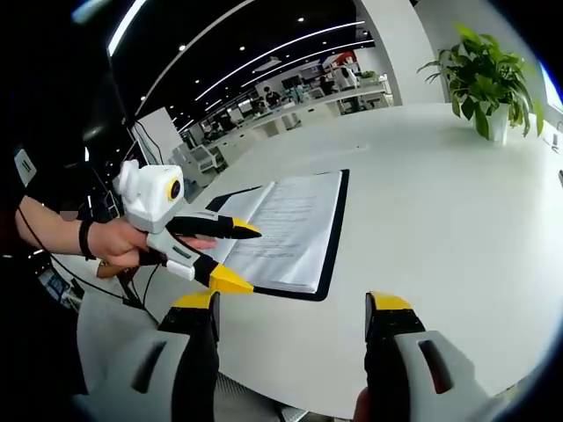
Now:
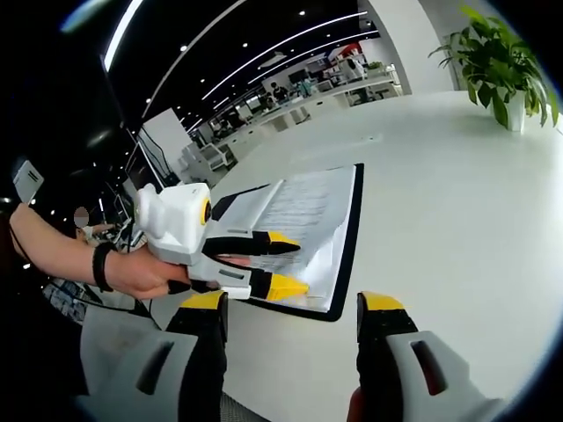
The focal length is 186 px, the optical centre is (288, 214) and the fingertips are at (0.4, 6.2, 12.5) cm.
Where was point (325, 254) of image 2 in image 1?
[312, 245]
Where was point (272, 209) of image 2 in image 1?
[265, 207]
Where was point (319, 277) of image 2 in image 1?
[308, 264]
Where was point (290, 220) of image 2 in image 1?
[281, 216]
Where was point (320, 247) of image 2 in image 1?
[308, 239]
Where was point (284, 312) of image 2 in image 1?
[275, 295]
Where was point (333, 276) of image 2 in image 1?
[320, 263]
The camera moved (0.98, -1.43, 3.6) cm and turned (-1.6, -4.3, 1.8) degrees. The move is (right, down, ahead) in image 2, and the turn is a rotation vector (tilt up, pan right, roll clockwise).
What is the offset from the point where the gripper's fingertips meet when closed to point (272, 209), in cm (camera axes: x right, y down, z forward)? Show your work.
Match in image 1: (265, 207)
Lens distortion: small
Without the rotation = (265, 207) rotated by (1.6, 4.3, -1.8) degrees = (279, 202)
Shift in x = 279 − 272 = 7 px, too small to triangulate
Depth ≈ 37.2 cm
Right of the camera = (x − centre x) × depth / focal length = (272 − 288) × 37.2 / 186 = -3.2 cm
Down from the camera = (y − centre y) × depth / focal length = (209 − 214) × 37.2 / 186 = -1.0 cm
From the fingertips = (right, down, depth) − fingertips = (-3.2, -1.0, 37.2) − (0.4, 6.2, 12.5) = (-3.6, -7.2, 24.7) cm
Between the fingers? no
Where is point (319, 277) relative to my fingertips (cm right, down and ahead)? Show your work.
Match in image 1: (308, 264)
Lens distortion: too large to triangulate
Depth ≈ 20.4 cm
Right of the camera ≈ 3.6 cm
Down from the camera ≈ 7.2 cm
From the fingertips = (right, down, depth) − fingertips = (3.6, 7.2, 20.4) − (0.4, 6.2, 12.5) = (3.2, 1.0, 7.9) cm
Between the fingers? no
